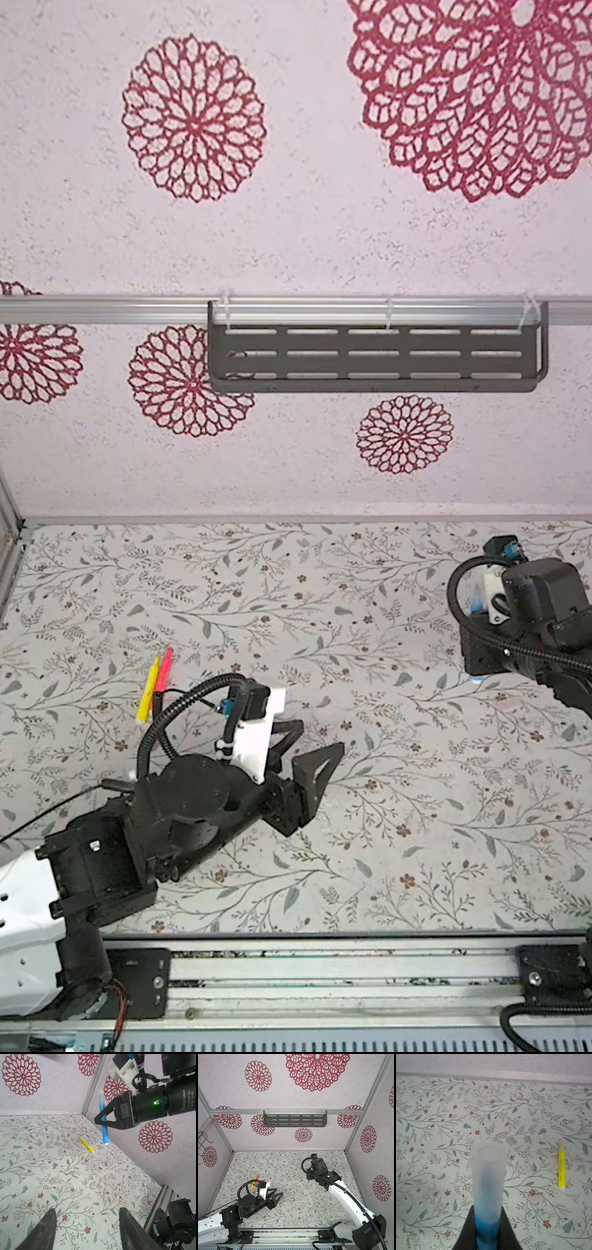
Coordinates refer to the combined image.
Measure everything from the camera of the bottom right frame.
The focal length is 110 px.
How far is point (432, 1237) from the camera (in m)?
0.29
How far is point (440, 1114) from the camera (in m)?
0.42
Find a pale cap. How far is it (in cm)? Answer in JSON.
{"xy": [528, 1170], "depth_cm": 32.5}
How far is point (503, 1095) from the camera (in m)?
0.42
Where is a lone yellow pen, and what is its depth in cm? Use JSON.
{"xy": [562, 1166], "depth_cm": 30.7}
